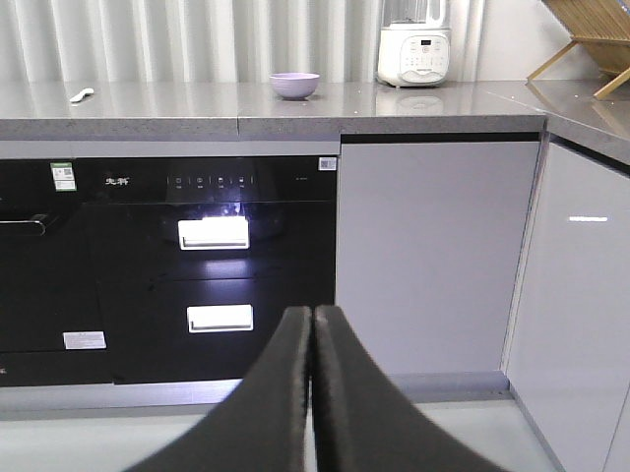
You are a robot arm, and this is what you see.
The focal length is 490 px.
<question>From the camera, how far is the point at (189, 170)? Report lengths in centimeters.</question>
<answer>109.6 cm</answer>
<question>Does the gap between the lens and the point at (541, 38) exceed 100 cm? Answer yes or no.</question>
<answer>yes</answer>
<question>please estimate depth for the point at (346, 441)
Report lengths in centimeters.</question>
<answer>6.6 cm</answer>
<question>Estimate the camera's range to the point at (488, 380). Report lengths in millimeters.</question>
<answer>1390 mm</answer>
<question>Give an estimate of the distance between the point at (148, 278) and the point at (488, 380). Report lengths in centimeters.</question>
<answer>96.7 cm</answer>
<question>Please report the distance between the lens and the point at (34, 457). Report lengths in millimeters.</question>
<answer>1233 mm</answer>
